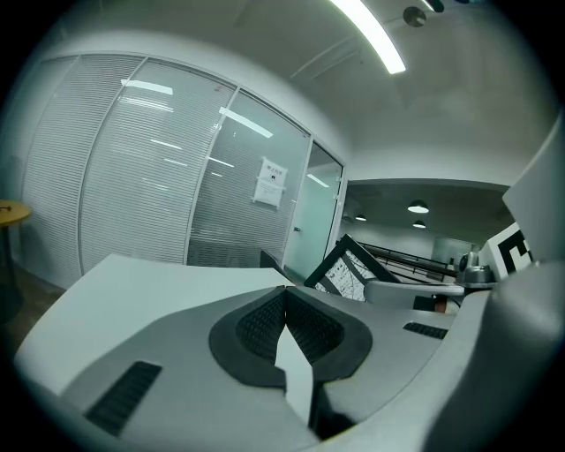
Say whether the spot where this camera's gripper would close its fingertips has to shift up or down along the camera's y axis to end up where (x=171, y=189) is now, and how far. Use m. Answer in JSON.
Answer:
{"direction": "up", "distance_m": 0.361}

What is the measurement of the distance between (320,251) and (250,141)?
215.1 centimetres

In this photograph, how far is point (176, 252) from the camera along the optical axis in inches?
40.59

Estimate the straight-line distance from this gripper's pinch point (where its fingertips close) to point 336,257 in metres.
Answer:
0.11

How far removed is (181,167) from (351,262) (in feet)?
4.61

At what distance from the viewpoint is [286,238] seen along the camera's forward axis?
178.2 cm

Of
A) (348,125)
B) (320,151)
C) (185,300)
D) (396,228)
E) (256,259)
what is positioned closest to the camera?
(185,300)

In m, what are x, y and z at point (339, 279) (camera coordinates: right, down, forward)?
(0.080, 0.081, 0.180)

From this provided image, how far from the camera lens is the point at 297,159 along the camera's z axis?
169.6 cm

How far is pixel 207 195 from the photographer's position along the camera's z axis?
114.5 centimetres

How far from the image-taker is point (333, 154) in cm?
212.4

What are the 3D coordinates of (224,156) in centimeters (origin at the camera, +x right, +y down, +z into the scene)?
(-59.4, -66.9, 117.0)

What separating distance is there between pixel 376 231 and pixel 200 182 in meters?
5.13

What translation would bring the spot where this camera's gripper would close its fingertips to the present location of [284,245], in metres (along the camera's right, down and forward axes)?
(-0.010, 0.238, 1.674)

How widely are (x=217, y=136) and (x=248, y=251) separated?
1.26m

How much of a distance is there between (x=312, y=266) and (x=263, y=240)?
1.44m

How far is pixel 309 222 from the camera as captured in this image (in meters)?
2.75

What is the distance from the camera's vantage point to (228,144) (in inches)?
45.90

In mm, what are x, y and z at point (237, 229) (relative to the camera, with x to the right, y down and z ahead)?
(-507, 60, 1367)

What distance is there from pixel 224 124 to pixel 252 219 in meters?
1.06

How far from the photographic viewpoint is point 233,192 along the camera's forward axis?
128.6cm

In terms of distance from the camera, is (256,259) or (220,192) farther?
(256,259)

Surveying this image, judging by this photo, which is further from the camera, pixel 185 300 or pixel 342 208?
pixel 342 208

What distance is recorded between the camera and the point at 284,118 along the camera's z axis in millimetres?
1482

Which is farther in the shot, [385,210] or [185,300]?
[385,210]

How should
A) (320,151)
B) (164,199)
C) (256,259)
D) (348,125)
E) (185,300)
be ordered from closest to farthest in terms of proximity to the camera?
1. (185,300)
2. (164,199)
3. (256,259)
4. (320,151)
5. (348,125)

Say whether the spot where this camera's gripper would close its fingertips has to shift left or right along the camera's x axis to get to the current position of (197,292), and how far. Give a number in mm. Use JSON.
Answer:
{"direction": "left", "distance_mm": 366}
